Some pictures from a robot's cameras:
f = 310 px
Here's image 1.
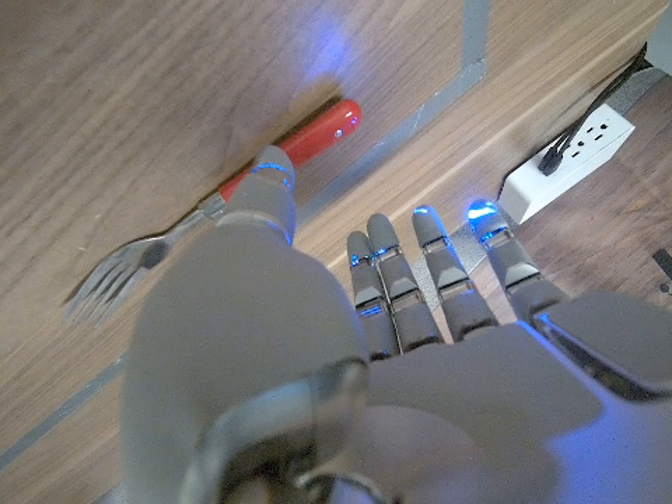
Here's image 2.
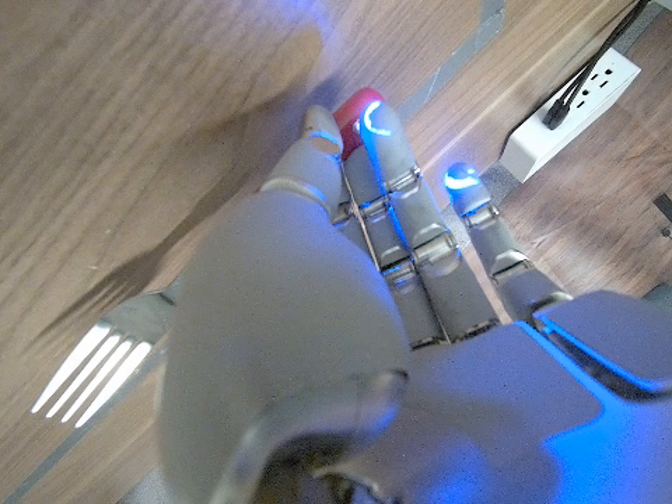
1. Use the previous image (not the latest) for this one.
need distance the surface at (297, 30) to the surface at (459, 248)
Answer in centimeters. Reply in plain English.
Roughly 40.7 cm in a straight line.
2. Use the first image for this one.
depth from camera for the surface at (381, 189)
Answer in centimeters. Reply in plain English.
About 26.6 cm.
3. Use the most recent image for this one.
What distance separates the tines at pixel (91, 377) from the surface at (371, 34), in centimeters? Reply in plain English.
My estimate is 25.5 cm.
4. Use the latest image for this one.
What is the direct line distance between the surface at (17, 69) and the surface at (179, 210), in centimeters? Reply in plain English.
Close to 7.2 cm.
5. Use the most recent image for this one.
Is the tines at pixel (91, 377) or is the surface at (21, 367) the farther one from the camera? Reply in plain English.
The tines at pixel (91, 377) is farther.
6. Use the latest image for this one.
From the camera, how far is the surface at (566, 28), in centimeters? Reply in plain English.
The camera is 26.6 cm from the surface at (566, 28).
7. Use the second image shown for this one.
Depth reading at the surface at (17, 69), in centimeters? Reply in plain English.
The surface at (17, 69) sits about 8.6 cm away.
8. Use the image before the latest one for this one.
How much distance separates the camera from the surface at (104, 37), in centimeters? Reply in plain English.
It's roughly 10.8 cm from the lens.
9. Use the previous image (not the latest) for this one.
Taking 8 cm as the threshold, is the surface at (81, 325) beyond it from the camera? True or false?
true
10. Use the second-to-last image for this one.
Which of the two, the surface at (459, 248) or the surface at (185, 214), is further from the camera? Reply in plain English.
I'd go with the surface at (459, 248).
